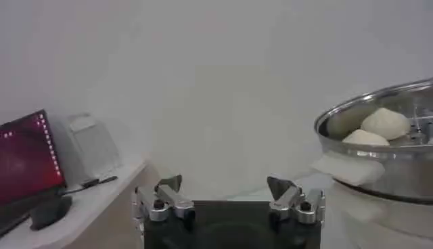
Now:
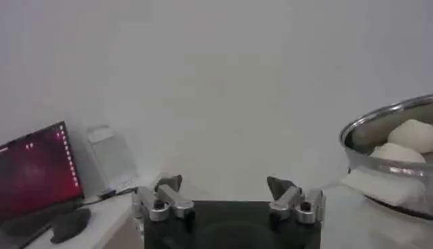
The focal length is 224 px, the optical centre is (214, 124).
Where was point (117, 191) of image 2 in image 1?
[100, 180]
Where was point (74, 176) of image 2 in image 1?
[55, 165]
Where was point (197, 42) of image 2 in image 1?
[180, 30]
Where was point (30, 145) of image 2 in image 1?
[8, 134]
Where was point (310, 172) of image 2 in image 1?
[291, 161]
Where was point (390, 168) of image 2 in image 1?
[357, 152]
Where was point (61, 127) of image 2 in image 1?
[41, 116]
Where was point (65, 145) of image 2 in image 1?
[46, 134]
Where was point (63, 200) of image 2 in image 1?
[44, 190]
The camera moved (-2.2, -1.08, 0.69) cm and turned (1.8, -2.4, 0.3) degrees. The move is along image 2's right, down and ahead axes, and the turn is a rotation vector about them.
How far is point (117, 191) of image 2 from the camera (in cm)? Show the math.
Match in image 1: (100, 180)
Lens distortion: small
Without the rotation = (100, 180) rotated by (-1.8, 2.4, -0.3) degrees = (111, 187)
Parallax in x = 111 − 117 = -6 px, too small to triangulate
Estimated depth ≈ 64.1 cm
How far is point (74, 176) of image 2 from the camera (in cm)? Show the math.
Match in image 1: (55, 165)
Lens distortion: small
Without the rotation = (55, 165) rotated by (-1.8, 2.4, -0.3) degrees = (68, 172)
Parallax in x = 68 − 74 = -6 px, too small to triangulate
Estimated depth ≈ 69.1 cm
